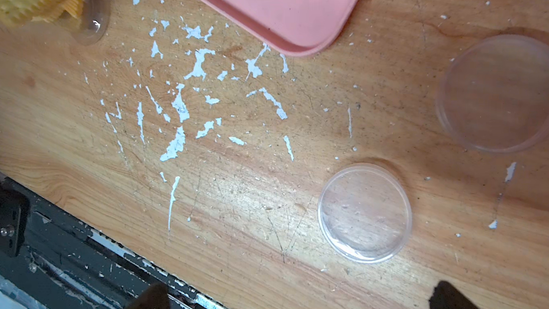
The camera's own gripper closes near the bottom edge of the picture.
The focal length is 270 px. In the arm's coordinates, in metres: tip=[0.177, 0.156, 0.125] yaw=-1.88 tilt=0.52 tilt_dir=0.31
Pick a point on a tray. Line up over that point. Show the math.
Tray: pixel (291, 5)
Where the gripper would land: (350, 208)
Error right in the picture ≈ -0.046 m
Error up in the picture ≈ 0.143 m
Picture right, in the arm's axes = (cos(yaw), sin(yaw)) = (cos(-1.88), sin(-1.88)) = (-0.304, -0.953)
Picture up, in the arm's axes = (-sin(yaw), cos(yaw)) = (0.953, -0.304)
Move = error right × picture right + error up × picture up = -0.046 × (-0.304, -0.953) + 0.143 × (0.953, -0.304) = (0.150, 0.000) m
Goal = tip + move = (0.177, 0.156) + (0.150, 0.000) = (0.327, 0.156) m
Length of the move = √(0.150² + 0.000²) = 0.150 m
Already lined up (within 0.02 m)? 0.150 ≥ 0.02, so no
